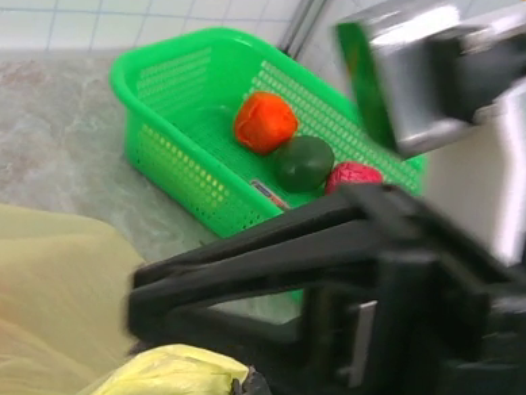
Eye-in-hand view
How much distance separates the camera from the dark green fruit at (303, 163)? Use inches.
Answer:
The depth is 23.4 inches.
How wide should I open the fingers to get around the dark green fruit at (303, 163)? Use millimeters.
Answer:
Best guess: 68 millimeters.
